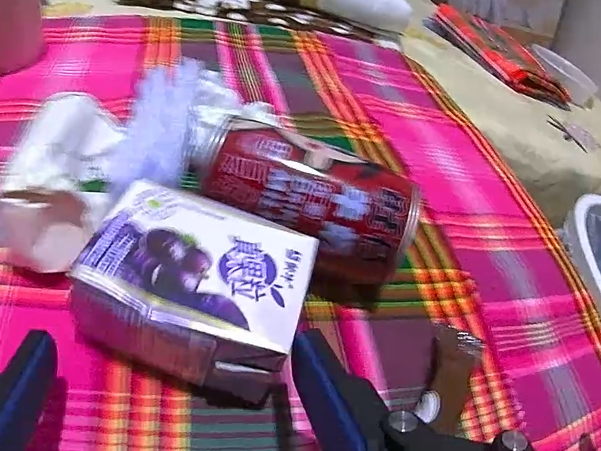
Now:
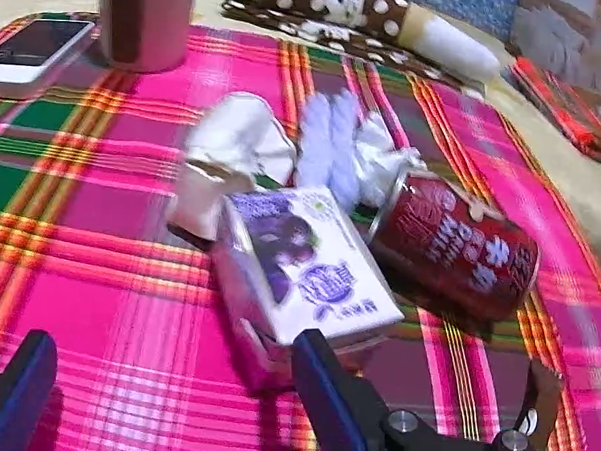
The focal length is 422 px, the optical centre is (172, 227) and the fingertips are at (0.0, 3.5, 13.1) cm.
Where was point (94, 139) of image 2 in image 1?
out of view
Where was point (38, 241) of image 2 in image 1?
out of view
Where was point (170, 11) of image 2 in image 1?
[14, 10]
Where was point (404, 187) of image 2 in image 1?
[223, 145]
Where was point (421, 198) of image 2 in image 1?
[240, 154]
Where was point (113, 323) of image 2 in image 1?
out of view
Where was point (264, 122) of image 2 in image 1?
[88, 120]
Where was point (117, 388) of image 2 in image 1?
out of view
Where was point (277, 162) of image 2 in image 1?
[111, 159]
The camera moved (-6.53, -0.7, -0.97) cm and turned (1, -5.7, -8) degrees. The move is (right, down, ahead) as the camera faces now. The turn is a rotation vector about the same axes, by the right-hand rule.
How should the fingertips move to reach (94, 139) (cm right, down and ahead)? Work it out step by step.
Same point in image 1: out of view, so can't triangulate
Depth by eye ≈ 24.8 cm
Right of the camera ≈ -4.7 cm
Down from the camera ≈ -5.4 cm
Offset = (right, down, depth) − fingertips = (-4.7, -5.4, 24.8) − (0.0, 3.5, 13.1) = (-4.7, -8.9, 11.7) cm
Between the fingers? no
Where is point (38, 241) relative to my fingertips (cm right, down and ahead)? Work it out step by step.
Same point in image 1: out of view, so can't triangulate
Depth by eye ≈ 18.8 cm
Right of the camera ≈ -6.2 cm
Down from the camera ≈ 0.6 cm
Offset = (right, down, depth) − fingertips = (-6.2, 0.6, 18.8) − (0.0, 3.5, 13.1) = (-6.2, -2.9, 5.7) cm
Between the fingers? no
